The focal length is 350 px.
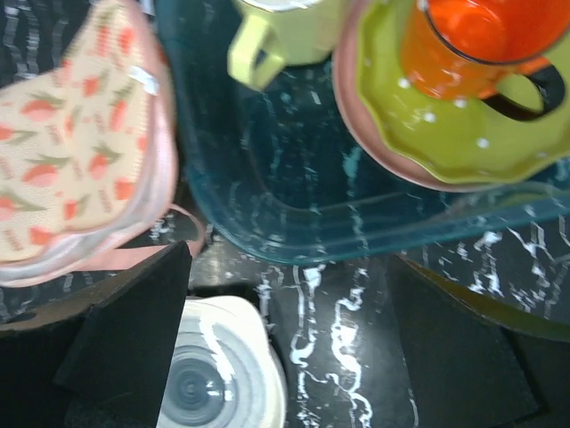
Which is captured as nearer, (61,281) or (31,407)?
(31,407)

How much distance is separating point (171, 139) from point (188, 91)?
0.137ft

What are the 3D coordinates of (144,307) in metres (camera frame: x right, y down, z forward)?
(-0.045, 0.028, 0.109)

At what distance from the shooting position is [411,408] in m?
0.318

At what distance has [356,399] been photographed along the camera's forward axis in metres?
0.324

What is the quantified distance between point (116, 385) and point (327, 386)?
27.3 cm

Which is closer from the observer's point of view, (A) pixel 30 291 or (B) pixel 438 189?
(B) pixel 438 189

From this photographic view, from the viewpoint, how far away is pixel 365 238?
233 millimetres

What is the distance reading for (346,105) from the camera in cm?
29.4

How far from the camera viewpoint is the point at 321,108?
31.4 cm

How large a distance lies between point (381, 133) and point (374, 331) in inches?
6.93

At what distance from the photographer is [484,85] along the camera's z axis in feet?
0.786

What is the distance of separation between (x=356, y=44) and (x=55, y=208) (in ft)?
0.960

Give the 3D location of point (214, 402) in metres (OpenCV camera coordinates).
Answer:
(-0.071, 0.176, 0.330)

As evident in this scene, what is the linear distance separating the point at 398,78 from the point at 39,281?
0.377 meters

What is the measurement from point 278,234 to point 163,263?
204 mm

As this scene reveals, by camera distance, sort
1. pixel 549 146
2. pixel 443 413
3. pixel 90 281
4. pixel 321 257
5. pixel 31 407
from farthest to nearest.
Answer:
pixel 90 281 → pixel 549 146 → pixel 321 257 → pixel 443 413 → pixel 31 407

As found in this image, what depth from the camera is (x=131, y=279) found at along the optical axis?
4.09 inches

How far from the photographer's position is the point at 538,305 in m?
0.300

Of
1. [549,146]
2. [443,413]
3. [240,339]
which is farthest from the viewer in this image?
[240,339]

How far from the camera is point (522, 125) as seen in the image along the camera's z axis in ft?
0.897

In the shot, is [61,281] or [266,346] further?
[61,281]

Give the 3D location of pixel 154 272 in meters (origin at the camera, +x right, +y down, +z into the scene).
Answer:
(-0.045, 0.018, 0.116)
